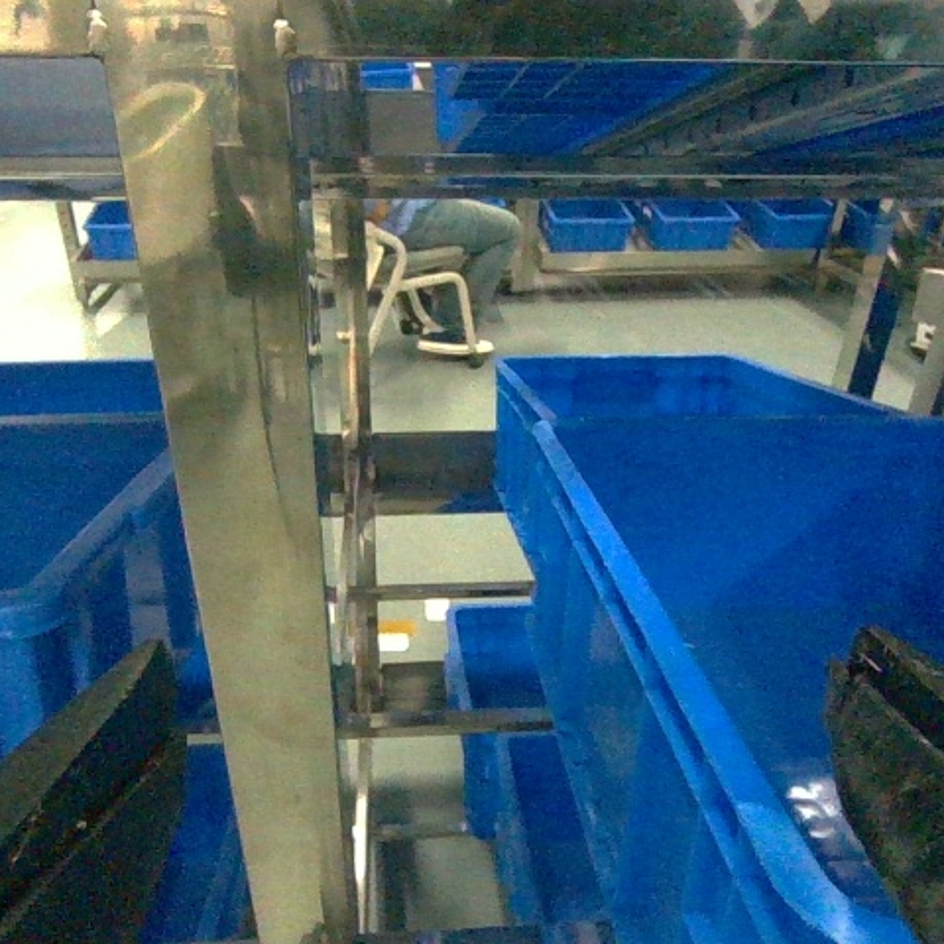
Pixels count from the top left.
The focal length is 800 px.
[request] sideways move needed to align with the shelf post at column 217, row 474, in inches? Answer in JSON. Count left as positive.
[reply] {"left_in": 2.6}
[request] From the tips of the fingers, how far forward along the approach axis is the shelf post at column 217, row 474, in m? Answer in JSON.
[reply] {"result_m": 0.112}
